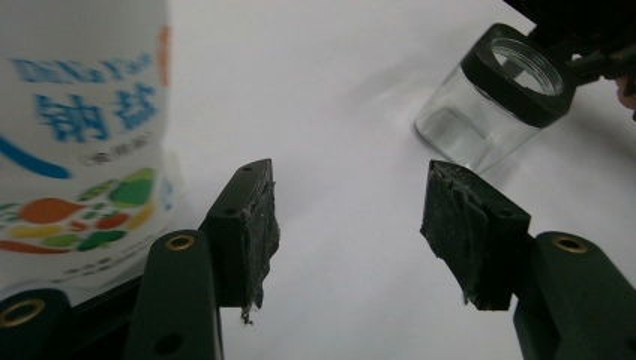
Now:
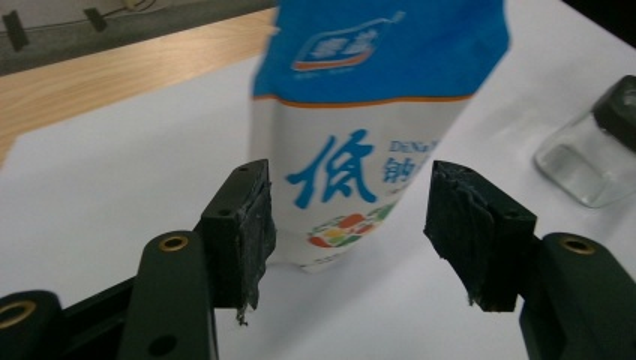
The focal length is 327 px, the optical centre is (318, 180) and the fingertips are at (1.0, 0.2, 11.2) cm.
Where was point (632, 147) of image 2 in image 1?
[508, 107]
